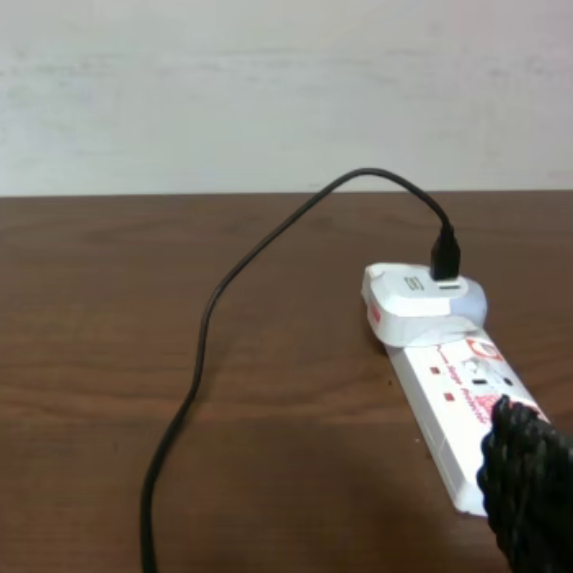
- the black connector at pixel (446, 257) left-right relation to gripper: right
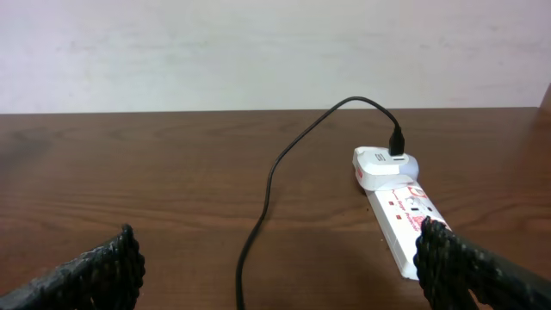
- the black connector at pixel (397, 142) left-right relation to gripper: right
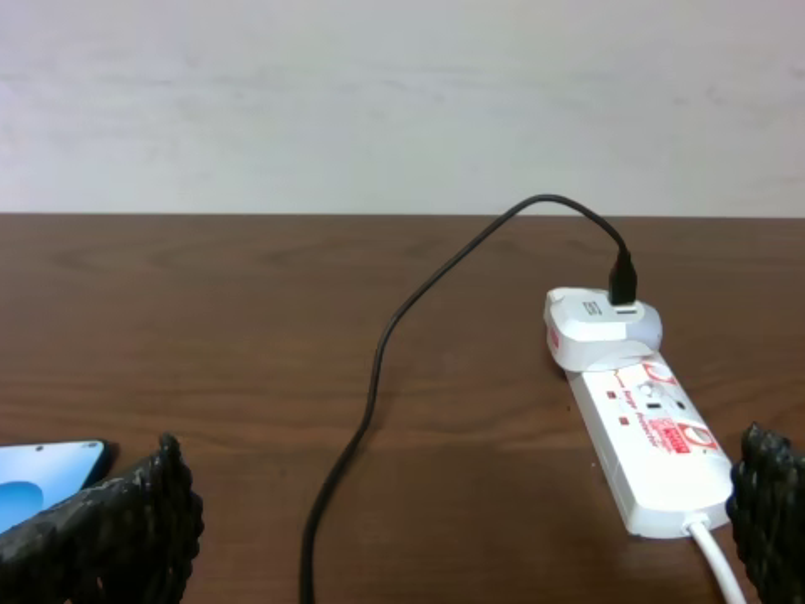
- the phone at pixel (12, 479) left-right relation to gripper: left
